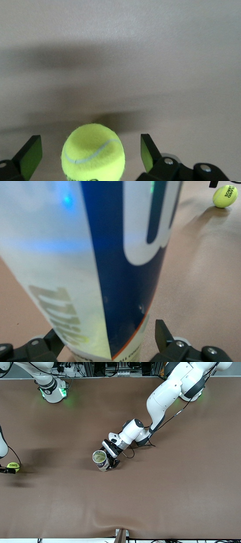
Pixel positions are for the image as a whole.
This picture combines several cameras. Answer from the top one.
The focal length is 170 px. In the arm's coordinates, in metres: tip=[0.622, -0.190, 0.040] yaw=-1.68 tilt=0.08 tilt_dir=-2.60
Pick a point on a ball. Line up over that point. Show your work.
Ball: pixel (94, 152)
Going straight down, the gripper lands at: (91, 135)
Error right in the image: about 0.002 m
Error up in the image: about -0.010 m
Image right, in the arm's axes = (cos(yaw), sin(yaw)) = (cos(-1.68), sin(-1.68)) = (-0.109, -0.994)
Image up, in the arm's axes = (-sin(yaw), cos(yaw)) = (0.994, -0.109)
Move = error right * image right + error up * image up = 0.002 * (-0.109, -0.994) + (-0.010) * (0.994, -0.109) = (-0.010, -0.001) m
Goal = tip + move = (0.622, -0.190) + (-0.010, -0.001) = (0.612, -0.191) m
Length of the move = sqrt((-0.010)^2 + (-0.001)^2) = 0.010 m
Already lined up (within 0.02 m)? 0.010 < 0.02, so yes
